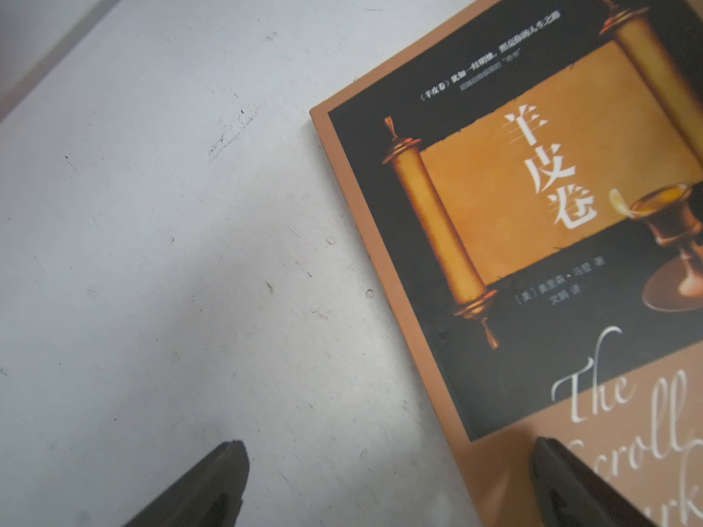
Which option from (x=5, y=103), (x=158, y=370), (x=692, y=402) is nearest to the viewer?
(x=692, y=402)

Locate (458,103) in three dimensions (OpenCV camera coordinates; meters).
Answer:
(0.043, -0.060, 0.120)

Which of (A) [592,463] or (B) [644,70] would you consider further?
(B) [644,70]

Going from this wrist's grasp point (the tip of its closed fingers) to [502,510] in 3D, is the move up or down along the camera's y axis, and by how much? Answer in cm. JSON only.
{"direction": "down", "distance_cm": 1.8}

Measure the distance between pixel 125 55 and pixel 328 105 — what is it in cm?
14.5

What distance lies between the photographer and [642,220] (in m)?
0.098

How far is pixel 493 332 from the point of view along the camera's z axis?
0.099 meters

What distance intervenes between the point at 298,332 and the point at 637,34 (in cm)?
16.9

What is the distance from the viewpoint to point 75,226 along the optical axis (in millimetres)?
165

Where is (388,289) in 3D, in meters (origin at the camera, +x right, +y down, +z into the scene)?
(0.014, 0.009, 0.110)

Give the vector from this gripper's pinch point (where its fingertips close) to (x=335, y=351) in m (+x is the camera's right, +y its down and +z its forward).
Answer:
(-0.008, -0.018, 0.030)

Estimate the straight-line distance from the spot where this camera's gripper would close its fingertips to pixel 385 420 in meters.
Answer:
0.024

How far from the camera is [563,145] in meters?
0.108

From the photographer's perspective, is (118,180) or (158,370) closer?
(158,370)

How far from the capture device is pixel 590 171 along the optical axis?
0.105m

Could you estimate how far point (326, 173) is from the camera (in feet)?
0.473

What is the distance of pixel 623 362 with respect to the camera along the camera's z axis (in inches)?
3.53

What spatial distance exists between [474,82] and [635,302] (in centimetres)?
9.4

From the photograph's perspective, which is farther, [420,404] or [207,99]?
[207,99]

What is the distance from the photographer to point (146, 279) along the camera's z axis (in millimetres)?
150

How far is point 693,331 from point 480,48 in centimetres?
12.0

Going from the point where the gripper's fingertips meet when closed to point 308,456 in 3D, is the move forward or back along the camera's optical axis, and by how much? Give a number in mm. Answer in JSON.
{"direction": "forward", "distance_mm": 22}

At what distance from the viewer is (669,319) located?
0.295ft

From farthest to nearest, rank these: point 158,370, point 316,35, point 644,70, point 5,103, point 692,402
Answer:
1. point 5,103
2. point 316,35
3. point 158,370
4. point 644,70
5. point 692,402

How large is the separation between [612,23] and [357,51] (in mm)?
105

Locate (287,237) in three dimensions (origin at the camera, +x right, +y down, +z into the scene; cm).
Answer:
(-3.0, -1.1, 14.0)

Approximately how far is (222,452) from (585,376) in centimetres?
11.4
